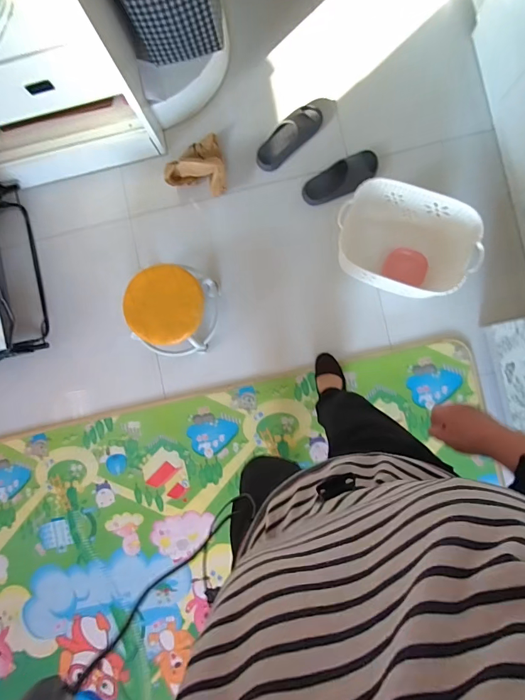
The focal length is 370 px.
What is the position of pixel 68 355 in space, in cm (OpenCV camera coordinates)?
(-70.2, 1.9, 133.4)

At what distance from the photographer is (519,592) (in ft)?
0.582

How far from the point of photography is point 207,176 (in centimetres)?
123.3

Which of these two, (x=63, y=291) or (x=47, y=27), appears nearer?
(x=47, y=27)

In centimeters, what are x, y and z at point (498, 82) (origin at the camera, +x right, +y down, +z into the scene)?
(71.9, -81.2, 111.9)

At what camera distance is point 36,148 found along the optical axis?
48.78 inches

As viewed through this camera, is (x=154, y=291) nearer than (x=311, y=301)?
Yes

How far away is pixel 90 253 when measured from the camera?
1.310m

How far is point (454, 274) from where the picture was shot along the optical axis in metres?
1.127

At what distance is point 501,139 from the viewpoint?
1.166 meters

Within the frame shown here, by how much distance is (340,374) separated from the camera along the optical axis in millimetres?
1219

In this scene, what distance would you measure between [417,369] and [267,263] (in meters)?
0.612

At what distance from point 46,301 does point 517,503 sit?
1.466 metres

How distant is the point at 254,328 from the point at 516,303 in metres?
0.910

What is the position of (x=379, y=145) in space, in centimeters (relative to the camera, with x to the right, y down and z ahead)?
(41.3, -72.0, 129.7)

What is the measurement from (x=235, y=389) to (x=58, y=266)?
779 millimetres

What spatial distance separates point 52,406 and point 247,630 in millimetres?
1483

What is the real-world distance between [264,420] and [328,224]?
2.249 ft

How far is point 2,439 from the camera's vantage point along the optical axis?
130.6 cm

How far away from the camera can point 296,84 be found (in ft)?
4.156

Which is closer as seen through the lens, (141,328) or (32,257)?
(141,328)
